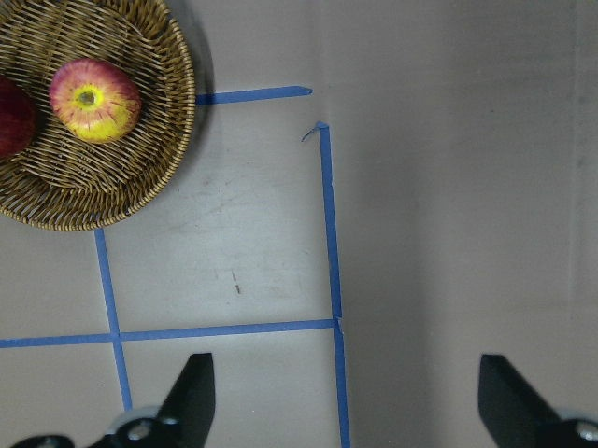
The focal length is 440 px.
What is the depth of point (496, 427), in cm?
12.3
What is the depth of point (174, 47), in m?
0.384
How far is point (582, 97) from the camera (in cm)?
40.7
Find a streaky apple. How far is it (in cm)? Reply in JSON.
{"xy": [94, 97], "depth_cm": 35.5}
